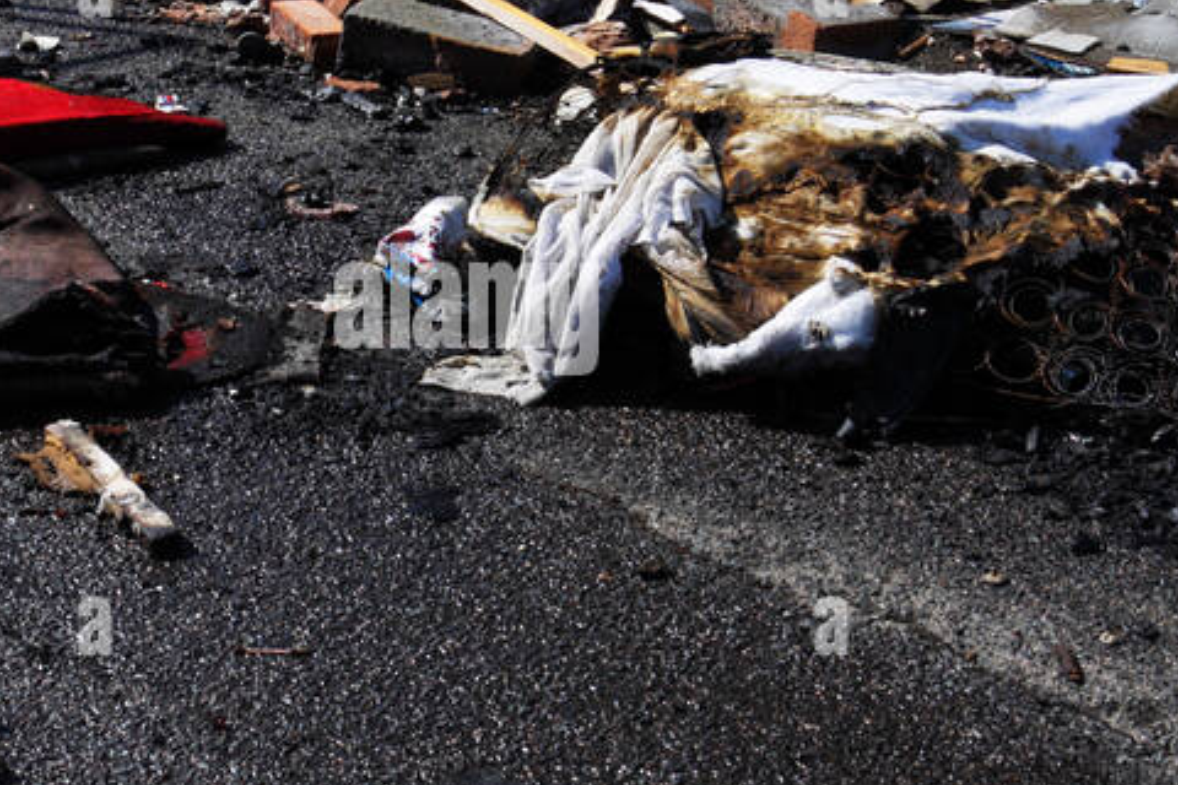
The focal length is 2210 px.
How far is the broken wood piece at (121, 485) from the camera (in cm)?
460.5
